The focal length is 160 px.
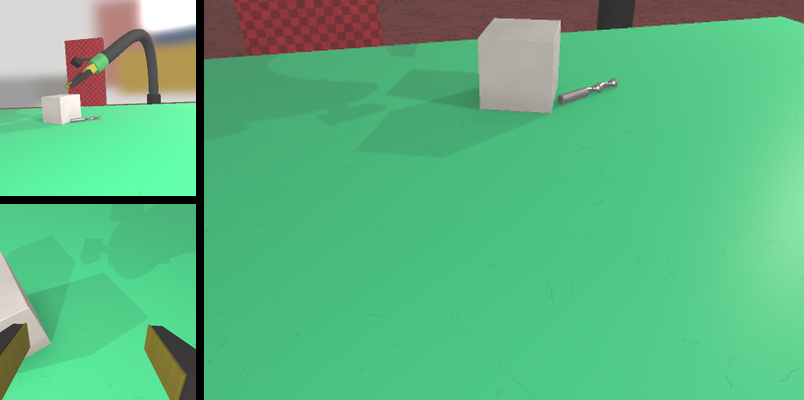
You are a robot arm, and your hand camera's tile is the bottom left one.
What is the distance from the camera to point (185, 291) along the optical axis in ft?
0.859

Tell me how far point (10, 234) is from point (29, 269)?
0.457 ft

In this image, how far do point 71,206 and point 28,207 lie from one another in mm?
123

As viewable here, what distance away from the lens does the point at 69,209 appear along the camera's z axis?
16.58 inches

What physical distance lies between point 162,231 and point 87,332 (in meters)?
0.281

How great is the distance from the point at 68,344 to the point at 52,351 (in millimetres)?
22

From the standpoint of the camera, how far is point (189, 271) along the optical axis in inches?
11.31

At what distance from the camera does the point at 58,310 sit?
0.239 metres

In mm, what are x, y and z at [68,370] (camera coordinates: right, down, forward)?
(-36, 82, 191)

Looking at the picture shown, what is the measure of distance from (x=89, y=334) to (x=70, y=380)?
0.198 feet

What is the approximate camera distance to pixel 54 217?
15.72 inches

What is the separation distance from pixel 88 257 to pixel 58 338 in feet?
0.559

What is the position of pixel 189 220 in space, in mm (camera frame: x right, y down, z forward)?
(203, -181, 379)

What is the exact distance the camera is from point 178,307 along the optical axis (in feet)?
0.801

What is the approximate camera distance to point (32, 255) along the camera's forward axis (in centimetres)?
31.5

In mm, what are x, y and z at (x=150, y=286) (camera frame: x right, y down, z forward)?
(84, -25, 268)

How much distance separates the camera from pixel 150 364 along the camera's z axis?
197 mm

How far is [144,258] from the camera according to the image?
1.005 ft
